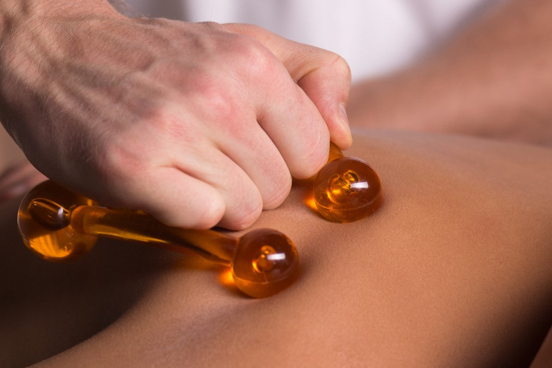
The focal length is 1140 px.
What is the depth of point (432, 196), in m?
0.397
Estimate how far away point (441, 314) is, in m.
0.360
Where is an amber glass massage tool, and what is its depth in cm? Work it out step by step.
Location: (88, 222)
Edges: (20, 211), (298, 267)
Size in pixels = √((298 − 20)² + (267 − 211)²) = 284 px
True size ≈ 9.5 cm
Distance = focal length × true size ÷ size in pixels = 1140 × 9.5 ÷ 284 = 38.1 cm
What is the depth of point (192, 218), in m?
0.368
